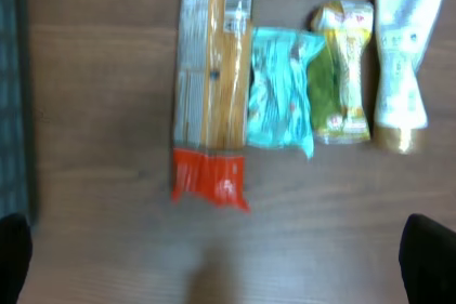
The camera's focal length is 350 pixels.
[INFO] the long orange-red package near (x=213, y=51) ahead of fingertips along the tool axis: 26.6 centimeters
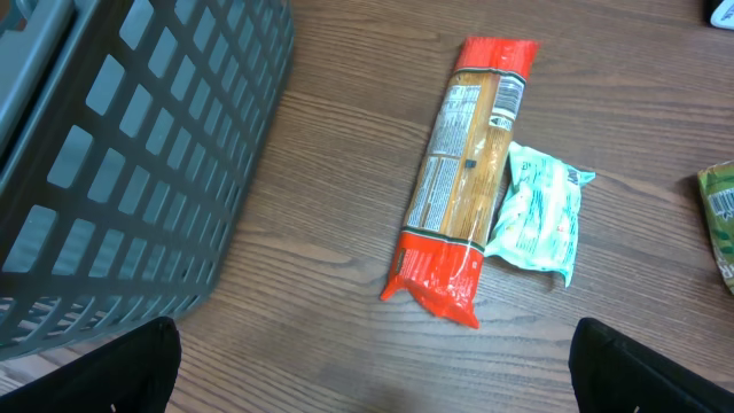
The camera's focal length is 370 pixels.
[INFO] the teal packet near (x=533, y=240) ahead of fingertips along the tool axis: 21.7 centimeters
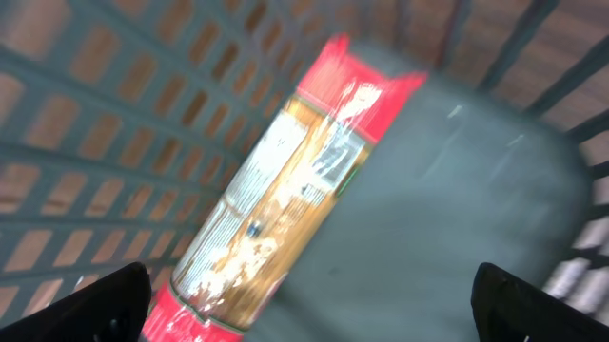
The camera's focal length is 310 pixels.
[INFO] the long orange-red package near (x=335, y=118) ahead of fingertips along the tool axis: 15.4 centimeters
